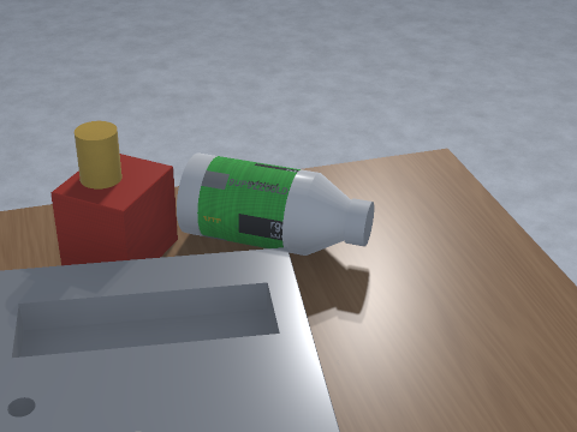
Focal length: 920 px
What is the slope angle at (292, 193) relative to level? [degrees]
34
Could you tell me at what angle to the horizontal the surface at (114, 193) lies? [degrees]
0
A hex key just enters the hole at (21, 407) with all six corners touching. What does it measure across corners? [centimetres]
1.4
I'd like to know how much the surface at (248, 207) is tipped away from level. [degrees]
62
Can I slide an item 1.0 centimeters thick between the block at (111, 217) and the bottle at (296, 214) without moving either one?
Nope.
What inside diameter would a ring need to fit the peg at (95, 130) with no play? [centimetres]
2.7
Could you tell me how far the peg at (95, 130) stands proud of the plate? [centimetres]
3.5
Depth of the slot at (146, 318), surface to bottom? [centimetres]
2.0
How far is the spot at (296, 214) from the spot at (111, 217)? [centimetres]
11.6
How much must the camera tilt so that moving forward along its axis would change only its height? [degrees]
57
